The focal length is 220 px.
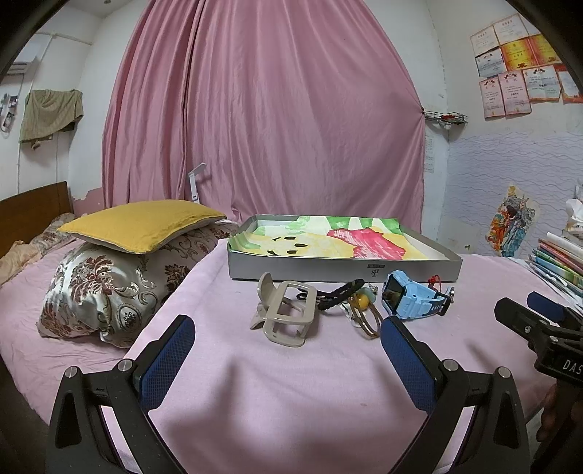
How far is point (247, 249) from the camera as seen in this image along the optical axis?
0.348 meters

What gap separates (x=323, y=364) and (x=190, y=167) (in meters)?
1.515

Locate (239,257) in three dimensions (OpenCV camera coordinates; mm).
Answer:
(-57, 4, 259)

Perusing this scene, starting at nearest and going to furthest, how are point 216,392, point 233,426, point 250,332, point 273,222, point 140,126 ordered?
point 233,426 → point 216,392 → point 250,332 → point 273,222 → point 140,126

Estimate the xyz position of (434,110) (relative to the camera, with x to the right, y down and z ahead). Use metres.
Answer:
(1.041, -1.023, 1.091)

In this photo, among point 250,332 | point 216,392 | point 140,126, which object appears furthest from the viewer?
point 140,126

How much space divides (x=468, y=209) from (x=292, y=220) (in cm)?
129.3

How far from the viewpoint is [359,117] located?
45.38 inches

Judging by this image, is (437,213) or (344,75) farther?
(437,213)

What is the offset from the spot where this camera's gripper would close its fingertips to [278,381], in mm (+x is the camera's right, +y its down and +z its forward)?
(-6, 53, 7)

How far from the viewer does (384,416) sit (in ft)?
0.347

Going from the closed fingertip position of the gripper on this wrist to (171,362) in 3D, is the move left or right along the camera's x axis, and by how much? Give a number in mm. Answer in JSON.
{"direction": "left", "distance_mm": 51}

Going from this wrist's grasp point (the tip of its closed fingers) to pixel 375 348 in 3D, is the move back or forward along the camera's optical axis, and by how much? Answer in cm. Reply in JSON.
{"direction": "forward", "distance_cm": 3.7}

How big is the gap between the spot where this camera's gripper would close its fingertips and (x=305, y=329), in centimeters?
5.3

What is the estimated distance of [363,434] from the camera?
0.313 ft

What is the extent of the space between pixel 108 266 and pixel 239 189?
42.59 inches

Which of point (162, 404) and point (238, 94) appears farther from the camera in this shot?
point (238, 94)

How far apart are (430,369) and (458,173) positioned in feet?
5.426

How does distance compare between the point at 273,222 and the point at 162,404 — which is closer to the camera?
the point at 162,404

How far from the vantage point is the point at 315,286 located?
264mm

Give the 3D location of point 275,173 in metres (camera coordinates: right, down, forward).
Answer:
(-0.078, -0.508, 1.348)

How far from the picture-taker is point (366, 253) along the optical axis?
37.1 cm

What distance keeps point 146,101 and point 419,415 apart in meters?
1.971

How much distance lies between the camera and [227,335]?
0.178m

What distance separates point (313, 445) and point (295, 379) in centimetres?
5.3

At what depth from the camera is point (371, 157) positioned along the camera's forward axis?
124.5 centimetres

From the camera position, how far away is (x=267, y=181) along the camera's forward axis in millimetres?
1373
